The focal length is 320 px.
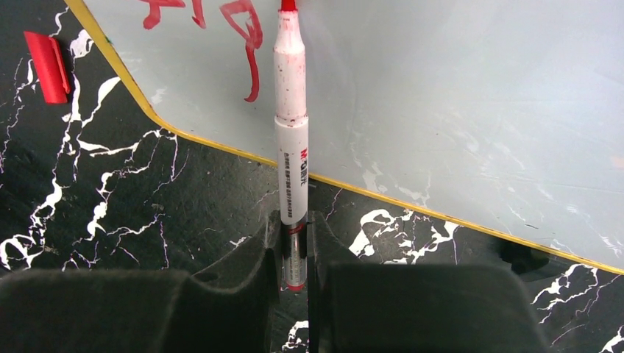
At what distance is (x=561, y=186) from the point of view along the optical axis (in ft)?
0.40

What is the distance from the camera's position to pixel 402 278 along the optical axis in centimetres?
3.4

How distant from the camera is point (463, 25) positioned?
0.237 feet

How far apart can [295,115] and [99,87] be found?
0.568ft

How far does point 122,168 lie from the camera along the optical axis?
0.21 m

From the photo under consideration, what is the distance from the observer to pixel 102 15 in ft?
0.31

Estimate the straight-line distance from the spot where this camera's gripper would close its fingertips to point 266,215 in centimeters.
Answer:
7.3

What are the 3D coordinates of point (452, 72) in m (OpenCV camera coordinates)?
(0.039, -0.030, 0.088)

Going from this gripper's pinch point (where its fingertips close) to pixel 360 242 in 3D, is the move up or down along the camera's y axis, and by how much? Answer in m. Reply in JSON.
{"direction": "down", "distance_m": 0.025}

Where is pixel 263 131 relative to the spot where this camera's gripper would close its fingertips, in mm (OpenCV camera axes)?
(-15, -40, 1)

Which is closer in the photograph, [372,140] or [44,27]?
[372,140]

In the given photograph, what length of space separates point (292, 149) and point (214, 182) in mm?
128

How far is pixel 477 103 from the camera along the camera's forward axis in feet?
0.31

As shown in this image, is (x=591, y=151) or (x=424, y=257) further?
(x=424, y=257)

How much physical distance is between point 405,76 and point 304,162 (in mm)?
41

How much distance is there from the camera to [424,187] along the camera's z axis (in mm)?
159

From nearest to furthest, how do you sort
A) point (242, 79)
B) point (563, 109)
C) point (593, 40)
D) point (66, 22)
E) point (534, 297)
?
point (593, 40), point (563, 109), point (242, 79), point (66, 22), point (534, 297)

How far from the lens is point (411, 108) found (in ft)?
0.36

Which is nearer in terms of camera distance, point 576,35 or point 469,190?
point 576,35

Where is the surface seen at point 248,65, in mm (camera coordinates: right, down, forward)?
(-22, -39, 108)

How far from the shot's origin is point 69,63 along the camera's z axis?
198 millimetres

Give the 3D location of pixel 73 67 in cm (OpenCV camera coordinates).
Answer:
(-15.1, -7.1, 19.9)

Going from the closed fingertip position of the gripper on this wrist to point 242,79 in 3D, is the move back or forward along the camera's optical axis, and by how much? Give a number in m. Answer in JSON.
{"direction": "back", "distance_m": 0.033}

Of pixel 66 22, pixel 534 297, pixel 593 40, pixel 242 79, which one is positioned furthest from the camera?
pixel 534 297

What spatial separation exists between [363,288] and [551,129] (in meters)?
0.09

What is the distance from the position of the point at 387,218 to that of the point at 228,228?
10.9 cm

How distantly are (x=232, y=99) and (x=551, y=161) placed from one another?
0.12m
